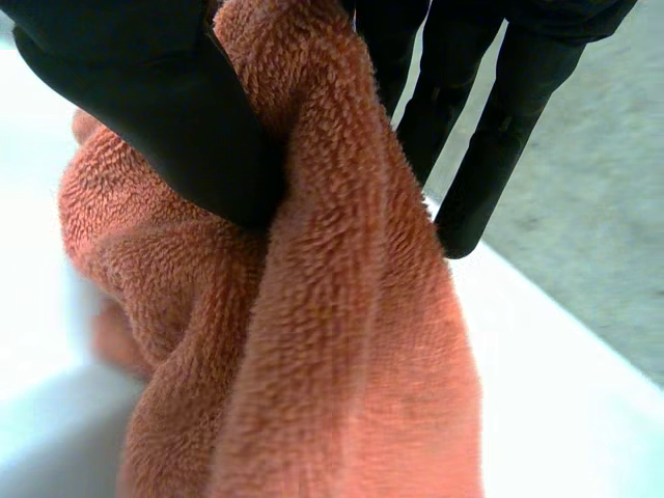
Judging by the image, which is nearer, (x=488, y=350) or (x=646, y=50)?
(x=488, y=350)

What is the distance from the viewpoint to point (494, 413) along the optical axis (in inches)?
11.34

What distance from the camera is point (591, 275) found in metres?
0.627

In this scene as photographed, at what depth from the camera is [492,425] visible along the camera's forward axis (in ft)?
0.898

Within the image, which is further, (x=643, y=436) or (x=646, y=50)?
(x=646, y=50)

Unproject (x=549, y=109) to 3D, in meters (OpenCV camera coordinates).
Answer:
(0.339, -0.209, 0.623)

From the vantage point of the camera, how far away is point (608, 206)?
1.982ft

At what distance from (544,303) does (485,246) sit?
0.130 metres

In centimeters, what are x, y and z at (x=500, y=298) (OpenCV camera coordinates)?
(21.2, 6.5, 50.2)

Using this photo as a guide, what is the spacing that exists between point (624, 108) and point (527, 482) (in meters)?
0.563

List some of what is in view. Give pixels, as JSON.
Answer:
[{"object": "towel", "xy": [342, 343]}]

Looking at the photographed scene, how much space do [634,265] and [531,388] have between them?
0.382 meters

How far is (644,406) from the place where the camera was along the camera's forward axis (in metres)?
0.490

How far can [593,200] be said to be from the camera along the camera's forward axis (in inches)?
24.10

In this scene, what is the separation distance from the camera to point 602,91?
588mm

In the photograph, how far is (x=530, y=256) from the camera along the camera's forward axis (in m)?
0.668

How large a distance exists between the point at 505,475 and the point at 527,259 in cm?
49.8

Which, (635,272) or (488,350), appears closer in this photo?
(488,350)
